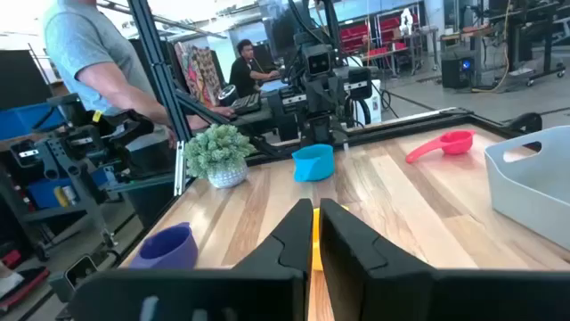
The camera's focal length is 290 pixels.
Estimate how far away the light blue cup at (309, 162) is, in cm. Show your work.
Physical size ≈ 7.9 cm
Endpoints: (295, 164), (333, 161)
Size in the image = √((333 − 295)² + (164 − 161)²) = 38 px
Depth = focal length × physical size ÷ size in the image = 290 × 7.9 ÷ 38 = 60.3 cm
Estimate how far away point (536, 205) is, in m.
0.313
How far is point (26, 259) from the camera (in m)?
2.736
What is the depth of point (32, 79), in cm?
350.8
